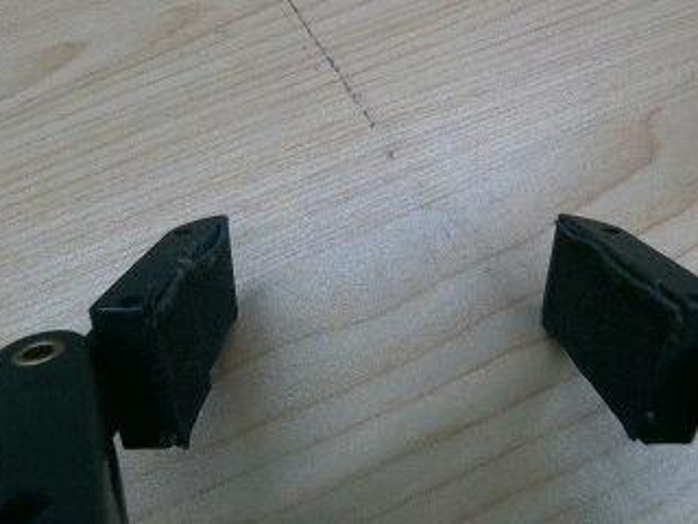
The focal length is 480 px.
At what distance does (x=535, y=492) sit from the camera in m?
0.089

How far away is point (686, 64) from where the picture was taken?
0.137 meters

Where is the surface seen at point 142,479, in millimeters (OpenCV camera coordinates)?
(-39, 42, 91)

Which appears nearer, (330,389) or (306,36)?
(330,389)

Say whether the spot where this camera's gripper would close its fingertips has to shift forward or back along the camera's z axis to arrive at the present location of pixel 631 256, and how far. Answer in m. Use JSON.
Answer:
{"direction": "back", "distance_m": 0.033}

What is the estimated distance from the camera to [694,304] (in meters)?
0.063

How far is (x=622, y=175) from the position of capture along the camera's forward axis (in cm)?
12.0

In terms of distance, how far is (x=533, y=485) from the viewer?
0.294 ft

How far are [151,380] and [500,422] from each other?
0.066 meters

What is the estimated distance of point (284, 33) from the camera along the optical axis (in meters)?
0.142

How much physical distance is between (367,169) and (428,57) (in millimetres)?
44

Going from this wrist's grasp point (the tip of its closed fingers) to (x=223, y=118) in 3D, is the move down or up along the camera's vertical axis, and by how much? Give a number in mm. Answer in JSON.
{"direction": "up", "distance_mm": 34}

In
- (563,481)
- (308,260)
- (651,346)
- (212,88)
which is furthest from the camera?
(212,88)

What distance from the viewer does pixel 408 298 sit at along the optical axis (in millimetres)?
106

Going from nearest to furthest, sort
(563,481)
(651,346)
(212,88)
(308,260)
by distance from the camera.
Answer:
(651,346) → (563,481) → (308,260) → (212,88)

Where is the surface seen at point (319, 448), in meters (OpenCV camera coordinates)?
(-0.006, 0.037, 0.093)

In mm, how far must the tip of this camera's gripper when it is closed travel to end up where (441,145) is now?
35

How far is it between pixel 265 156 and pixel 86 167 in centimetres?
4.5

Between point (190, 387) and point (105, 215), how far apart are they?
0.202 ft

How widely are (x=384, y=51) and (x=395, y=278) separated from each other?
0.072 meters

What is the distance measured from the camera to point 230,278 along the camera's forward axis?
9.2cm

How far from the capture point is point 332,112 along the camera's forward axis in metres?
0.129

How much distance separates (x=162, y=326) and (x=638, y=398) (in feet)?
0.235

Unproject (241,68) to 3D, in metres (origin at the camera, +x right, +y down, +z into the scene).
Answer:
(-0.031, -0.055, 0.136)

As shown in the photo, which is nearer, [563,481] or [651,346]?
[651,346]

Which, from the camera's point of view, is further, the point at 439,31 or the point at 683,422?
the point at 439,31

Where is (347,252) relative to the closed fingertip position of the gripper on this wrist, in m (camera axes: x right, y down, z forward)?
(-0.007, 0.002, 0.003)
